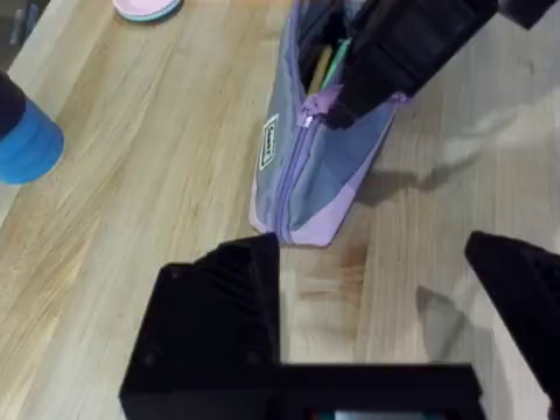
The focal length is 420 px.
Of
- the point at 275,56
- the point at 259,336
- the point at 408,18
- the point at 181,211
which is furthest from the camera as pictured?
the point at 275,56

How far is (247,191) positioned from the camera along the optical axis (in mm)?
364

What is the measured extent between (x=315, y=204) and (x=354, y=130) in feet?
0.191

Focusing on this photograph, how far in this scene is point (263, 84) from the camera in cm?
41.3

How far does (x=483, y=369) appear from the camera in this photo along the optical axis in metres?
0.285

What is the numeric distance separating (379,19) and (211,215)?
0.702 ft

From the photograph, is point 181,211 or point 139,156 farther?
point 139,156

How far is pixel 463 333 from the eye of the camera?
0.971 ft

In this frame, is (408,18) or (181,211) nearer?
(408,18)

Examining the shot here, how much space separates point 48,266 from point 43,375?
0.286 ft

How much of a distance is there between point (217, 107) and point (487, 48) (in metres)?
0.260

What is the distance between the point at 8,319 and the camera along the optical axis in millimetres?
338

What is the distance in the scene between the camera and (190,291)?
12.9cm

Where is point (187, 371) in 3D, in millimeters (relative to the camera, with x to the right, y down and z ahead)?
(-22, 39, 102)

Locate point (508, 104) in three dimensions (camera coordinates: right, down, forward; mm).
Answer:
(198, -92, 372)

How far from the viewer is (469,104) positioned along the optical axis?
0.377 metres

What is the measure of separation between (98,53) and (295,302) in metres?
0.345

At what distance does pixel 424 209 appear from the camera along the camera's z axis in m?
0.339

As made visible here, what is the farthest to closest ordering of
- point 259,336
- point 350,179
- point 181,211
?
point 181,211
point 350,179
point 259,336

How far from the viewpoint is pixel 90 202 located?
37.7cm

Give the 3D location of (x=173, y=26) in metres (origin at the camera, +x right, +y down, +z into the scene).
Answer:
(-0.116, -0.199, 0.462)

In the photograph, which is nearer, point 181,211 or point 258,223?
point 258,223

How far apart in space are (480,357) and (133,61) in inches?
16.43
